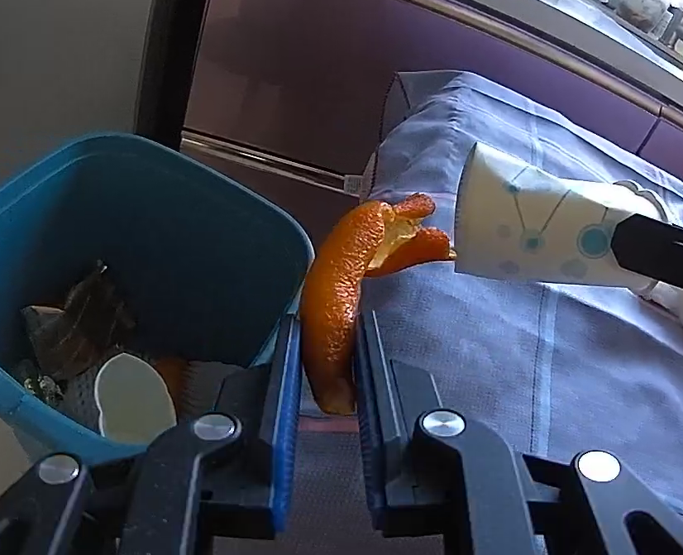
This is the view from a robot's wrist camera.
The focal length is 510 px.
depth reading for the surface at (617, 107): 67.9 centimeters
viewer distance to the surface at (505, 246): 17.7 centimeters
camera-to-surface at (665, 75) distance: 63.6 centimeters
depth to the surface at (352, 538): 16.1 centimeters
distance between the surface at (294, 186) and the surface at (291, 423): 72.4 centimeters
